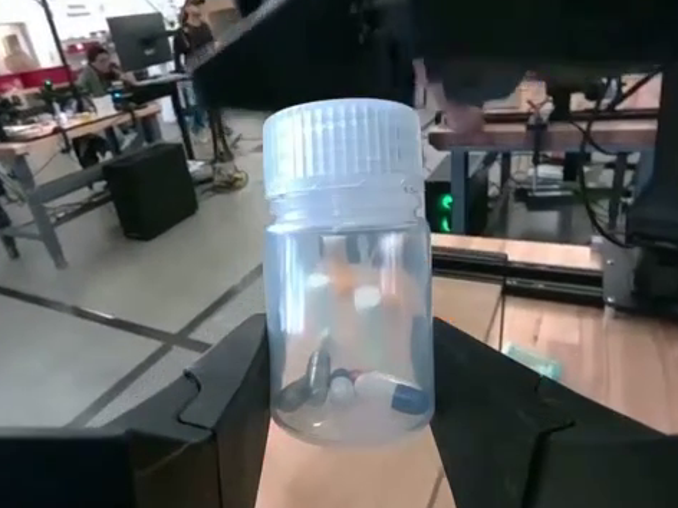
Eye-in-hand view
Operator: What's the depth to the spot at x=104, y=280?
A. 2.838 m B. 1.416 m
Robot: A
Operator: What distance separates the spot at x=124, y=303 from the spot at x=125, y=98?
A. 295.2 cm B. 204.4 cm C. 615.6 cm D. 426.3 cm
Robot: B
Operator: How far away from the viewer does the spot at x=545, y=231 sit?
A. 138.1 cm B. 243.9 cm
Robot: B
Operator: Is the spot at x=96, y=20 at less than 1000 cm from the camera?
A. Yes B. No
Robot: A
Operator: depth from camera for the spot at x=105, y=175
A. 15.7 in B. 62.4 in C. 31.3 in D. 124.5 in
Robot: D
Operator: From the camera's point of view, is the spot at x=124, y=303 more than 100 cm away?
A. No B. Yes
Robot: B
